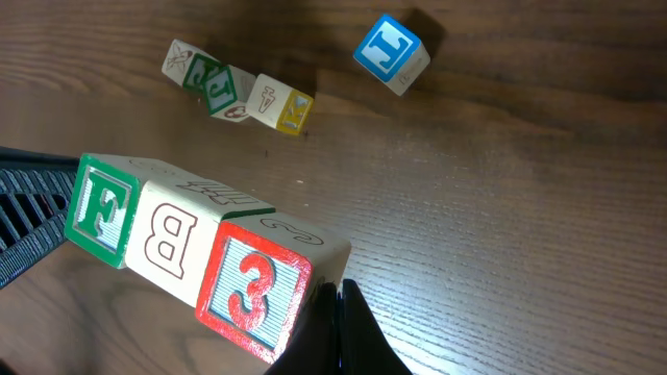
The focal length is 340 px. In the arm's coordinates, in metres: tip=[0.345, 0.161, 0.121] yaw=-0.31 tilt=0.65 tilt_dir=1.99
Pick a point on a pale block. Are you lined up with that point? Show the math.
Pale block: at (183, 207)
Where the gripper would land if lowered vertically: (424, 249)
Error right in the picture ≈ -0.035 m
Error up in the picture ≈ 0.029 m
Picture right, in the arm's axes = (cos(yaw), sin(yaw)) = (cos(-0.31), sin(-0.31)) = (0.952, -0.305)
Picture up, in the arm's axes = (-sin(yaw), cos(yaw)) = (0.305, 0.952)
Move = error right · picture right + error up · picture up = -0.035 · (0.952, -0.305) + 0.029 · (0.305, 0.952) = (-0.024, 0.038) m
New position = tip + move = (0.345, 0.161) + (-0.024, 0.038) = (0.321, 0.199) m
Length of the move = √((-0.024)² + 0.038²) = 0.045 m
Lined up (within 0.02 m)? 0.045 ≥ 0.02, so no
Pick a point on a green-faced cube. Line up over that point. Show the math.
Green-faced cube: at (227, 86)
Where the gripper would land if lowered vertically: (424, 249)
Error right in the picture ≈ -0.132 m
Error up in the picture ≈ 0.112 m
Picture right, in the arm's axes = (cos(yaw), sin(yaw)) = (cos(-0.31), sin(-0.31)) = (0.952, -0.305)
Picture up, in the arm's axes = (-sin(yaw), cos(yaw)) = (0.305, 0.952)
Move = error right · picture right + error up · picture up = -0.132 · (0.952, -0.305) + 0.112 · (0.305, 0.952) = (-0.092, 0.147) m
New position = tip + move = (0.345, 0.161) + (-0.092, 0.147) = (0.253, 0.308) m
Length of the move = √((-0.092)² + 0.147²) = 0.173 m
Already lined up (within 0.02 m)? 0.173 ≥ 0.02, so no
